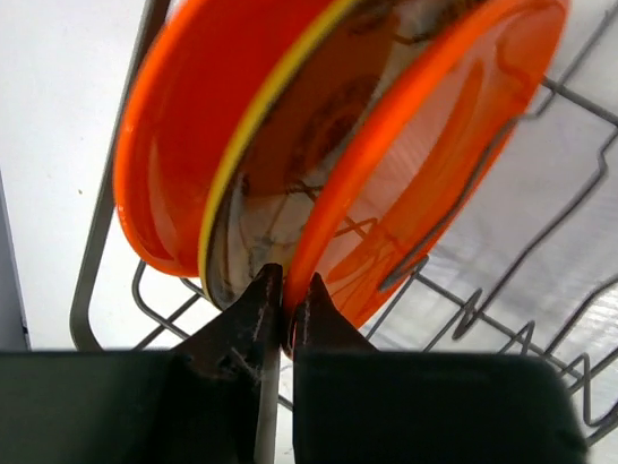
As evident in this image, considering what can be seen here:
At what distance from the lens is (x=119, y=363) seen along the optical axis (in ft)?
0.112

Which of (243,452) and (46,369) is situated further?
(243,452)

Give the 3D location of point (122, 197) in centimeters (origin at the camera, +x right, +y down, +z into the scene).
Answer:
(-5.7, -1.1, 13.4)

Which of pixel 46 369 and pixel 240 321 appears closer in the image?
pixel 46 369

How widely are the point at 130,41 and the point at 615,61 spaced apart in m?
0.251

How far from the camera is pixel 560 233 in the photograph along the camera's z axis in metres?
0.223

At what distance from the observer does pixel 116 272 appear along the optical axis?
337 millimetres

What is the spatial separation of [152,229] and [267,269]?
4.3 centimetres

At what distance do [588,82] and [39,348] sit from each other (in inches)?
18.35

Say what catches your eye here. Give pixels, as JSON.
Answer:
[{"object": "mustard-brown patterned plate", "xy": [327, 140]}, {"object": "orange-red plate", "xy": [191, 102]}]

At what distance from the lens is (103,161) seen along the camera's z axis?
0.986ft

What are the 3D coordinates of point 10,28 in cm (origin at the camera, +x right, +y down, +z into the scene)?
(-19.4, -13.2, 28.4)

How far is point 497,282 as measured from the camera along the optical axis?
243 millimetres

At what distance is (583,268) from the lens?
22.6 centimetres

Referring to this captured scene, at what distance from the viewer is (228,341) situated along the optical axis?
8.6 centimetres

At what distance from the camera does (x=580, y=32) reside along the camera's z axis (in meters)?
0.188

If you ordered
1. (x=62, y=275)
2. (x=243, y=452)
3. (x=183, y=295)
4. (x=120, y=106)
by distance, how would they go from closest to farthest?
1. (x=243, y=452)
2. (x=120, y=106)
3. (x=183, y=295)
4. (x=62, y=275)

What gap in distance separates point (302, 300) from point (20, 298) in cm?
38.4
